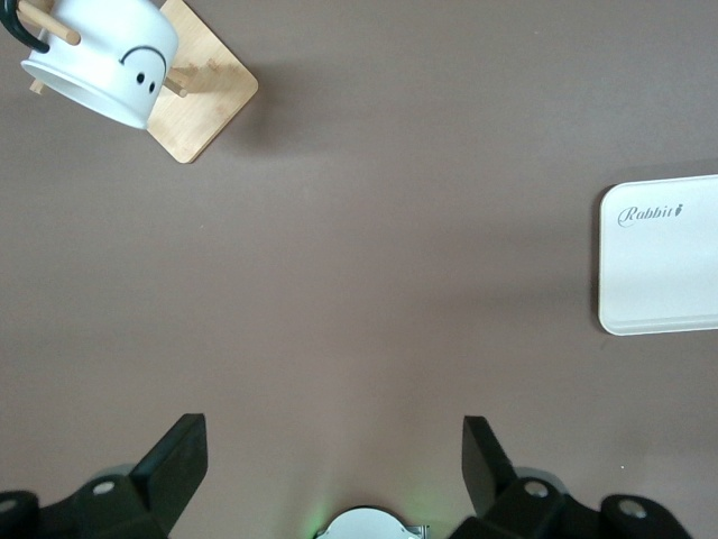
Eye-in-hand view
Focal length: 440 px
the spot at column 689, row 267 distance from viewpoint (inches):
24.2
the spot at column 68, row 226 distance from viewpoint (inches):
25.6
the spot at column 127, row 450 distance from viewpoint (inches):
28.3
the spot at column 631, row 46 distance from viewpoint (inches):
22.4
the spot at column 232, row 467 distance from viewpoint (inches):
28.2
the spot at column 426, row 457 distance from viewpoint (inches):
27.4
